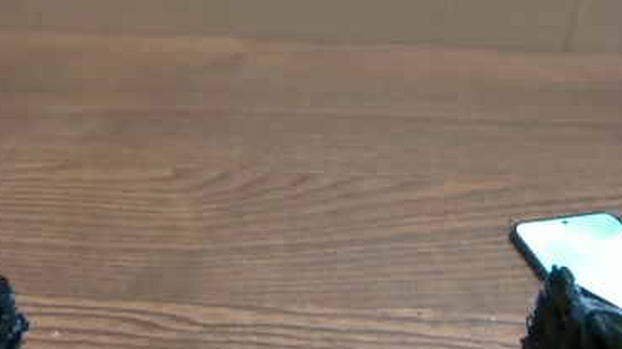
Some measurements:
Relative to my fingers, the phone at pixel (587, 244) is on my right.
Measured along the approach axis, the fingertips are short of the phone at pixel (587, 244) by 19.3 cm.
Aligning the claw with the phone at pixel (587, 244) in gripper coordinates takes 18.6 cm right and 14.6 cm down.
